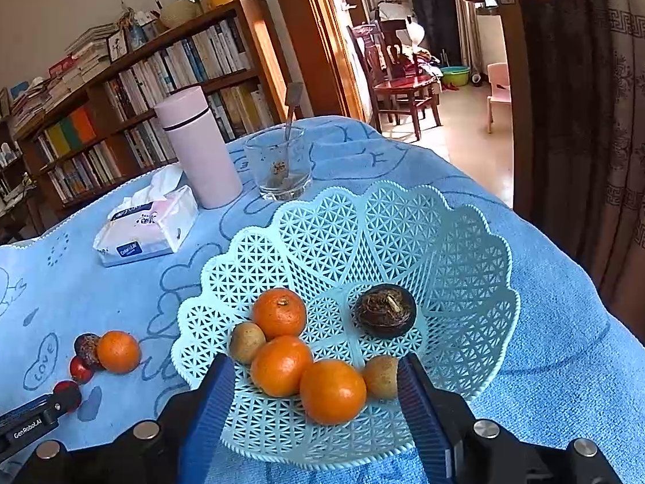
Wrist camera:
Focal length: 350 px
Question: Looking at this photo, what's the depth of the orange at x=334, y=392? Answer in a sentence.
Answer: The photo places the orange at x=334, y=392 at a depth of 174 mm.

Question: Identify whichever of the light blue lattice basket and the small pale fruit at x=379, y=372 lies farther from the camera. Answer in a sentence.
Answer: Out of the light blue lattice basket and the small pale fruit at x=379, y=372, the one further from the camera is the light blue lattice basket.

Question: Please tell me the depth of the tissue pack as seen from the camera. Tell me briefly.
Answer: The tissue pack sits 370 mm from the camera.

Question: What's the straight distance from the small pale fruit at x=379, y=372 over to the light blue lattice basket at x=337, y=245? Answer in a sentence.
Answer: distance from the small pale fruit at x=379, y=372 to the light blue lattice basket at x=337, y=245 is roughly 128 mm

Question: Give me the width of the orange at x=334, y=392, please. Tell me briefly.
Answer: For the orange at x=334, y=392, the width is 36 mm.

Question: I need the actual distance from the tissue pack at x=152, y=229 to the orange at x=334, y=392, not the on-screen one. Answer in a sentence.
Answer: The distance of the tissue pack at x=152, y=229 from the orange at x=334, y=392 is about 296 mm.

